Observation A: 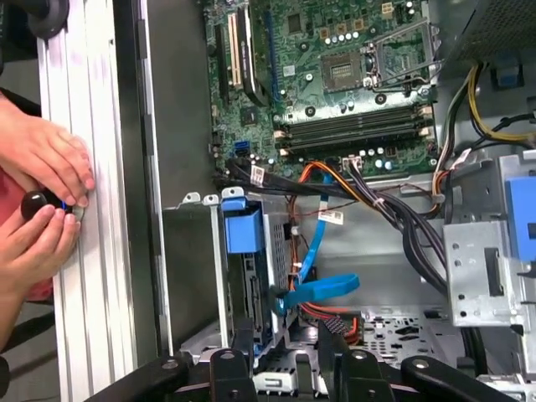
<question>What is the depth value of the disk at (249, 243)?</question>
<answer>around 24.2 centimeters</answer>
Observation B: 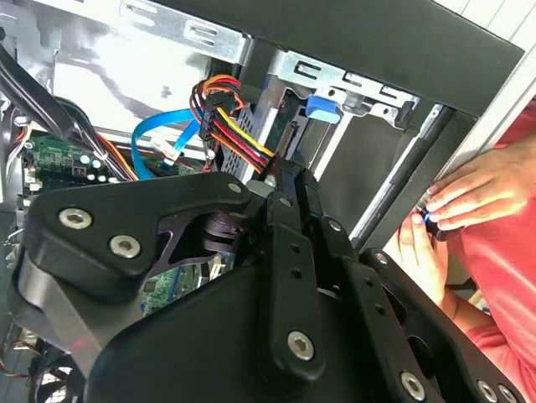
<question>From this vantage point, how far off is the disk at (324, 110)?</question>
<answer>around 16.5 centimeters</answer>
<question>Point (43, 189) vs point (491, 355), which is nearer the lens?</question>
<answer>point (43, 189)</answer>
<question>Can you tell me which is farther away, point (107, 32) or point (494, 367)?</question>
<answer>point (107, 32)</answer>
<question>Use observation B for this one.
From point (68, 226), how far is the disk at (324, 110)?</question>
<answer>around 13.0 centimeters</answer>
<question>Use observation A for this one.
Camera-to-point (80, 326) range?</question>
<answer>around 48.2 centimeters</answer>
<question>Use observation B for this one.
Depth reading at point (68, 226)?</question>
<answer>around 6.8 centimeters</answer>
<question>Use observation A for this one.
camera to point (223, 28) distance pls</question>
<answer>around 40.2 centimeters</answer>
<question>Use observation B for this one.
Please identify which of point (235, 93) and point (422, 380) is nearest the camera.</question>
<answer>point (422, 380)</answer>
